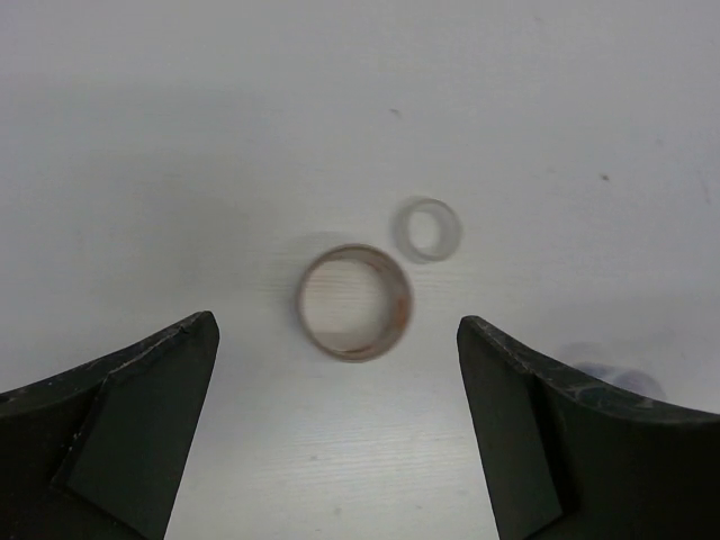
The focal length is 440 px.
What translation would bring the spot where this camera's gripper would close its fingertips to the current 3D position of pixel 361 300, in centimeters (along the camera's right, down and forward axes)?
(1.4, 0.5, 20.9)

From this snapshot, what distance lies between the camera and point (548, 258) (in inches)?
15.35

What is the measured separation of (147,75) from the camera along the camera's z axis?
1.132 feet

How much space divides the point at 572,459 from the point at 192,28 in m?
0.399

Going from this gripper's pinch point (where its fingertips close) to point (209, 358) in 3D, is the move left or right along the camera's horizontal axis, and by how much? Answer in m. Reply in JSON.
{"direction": "left", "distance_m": 0.041}

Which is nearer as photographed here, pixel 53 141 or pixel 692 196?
pixel 53 141

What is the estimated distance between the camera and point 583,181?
403mm

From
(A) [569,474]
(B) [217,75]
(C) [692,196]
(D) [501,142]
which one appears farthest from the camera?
(C) [692,196]

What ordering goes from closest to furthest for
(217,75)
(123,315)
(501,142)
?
(123,315)
(217,75)
(501,142)

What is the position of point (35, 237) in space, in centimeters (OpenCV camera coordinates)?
(-23.2, -2.7, 32.1)

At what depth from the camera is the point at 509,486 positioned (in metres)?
0.101

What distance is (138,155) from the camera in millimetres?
338

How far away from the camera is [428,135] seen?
1.249 feet

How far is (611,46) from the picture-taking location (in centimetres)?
42.2

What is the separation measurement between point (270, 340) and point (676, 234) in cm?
38.9

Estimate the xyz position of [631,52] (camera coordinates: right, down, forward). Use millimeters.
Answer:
(273, -216, 425)

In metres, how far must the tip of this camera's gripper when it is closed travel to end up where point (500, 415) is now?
0.062

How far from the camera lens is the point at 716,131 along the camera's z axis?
43.4cm

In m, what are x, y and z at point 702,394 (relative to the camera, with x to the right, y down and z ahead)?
(0.325, 0.111, 0.405)

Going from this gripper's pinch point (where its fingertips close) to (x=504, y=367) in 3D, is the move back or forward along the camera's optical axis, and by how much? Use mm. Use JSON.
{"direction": "back", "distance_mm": 46}

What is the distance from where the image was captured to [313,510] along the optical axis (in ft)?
1.109

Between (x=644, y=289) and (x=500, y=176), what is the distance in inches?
6.79

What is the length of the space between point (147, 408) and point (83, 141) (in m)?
0.310

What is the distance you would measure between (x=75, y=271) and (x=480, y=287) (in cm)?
31.9

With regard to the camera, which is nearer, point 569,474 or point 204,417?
point 569,474

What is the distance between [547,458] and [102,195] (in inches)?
13.75

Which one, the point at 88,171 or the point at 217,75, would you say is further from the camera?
the point at 217,75
